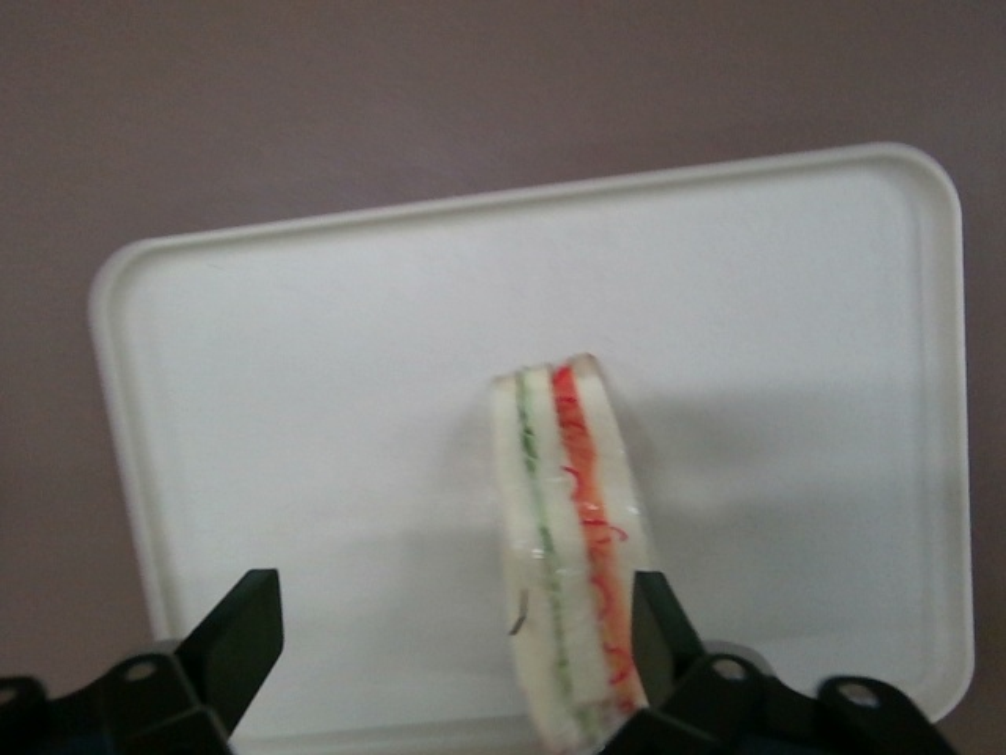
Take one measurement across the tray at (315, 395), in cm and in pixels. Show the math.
Physical size: about 39.5 cm
Edges: (126, 495), (966, 427)
Size in the image = sqrt((966 - 126)^2 + (495 - 427)^2) = 843 px
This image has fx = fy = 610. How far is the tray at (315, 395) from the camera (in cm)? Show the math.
Depth = focal length * physical size / size in the image = 610 * 39.5 / 843 = 28.6 cm
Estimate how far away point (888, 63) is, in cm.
26.0
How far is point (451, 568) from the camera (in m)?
0.29
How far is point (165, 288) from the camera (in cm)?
28.0
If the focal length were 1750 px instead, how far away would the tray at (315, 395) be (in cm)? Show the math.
Depth = focal length * physical size / size in the image = 1750 * 39.5 / 843 = 82.0 cm
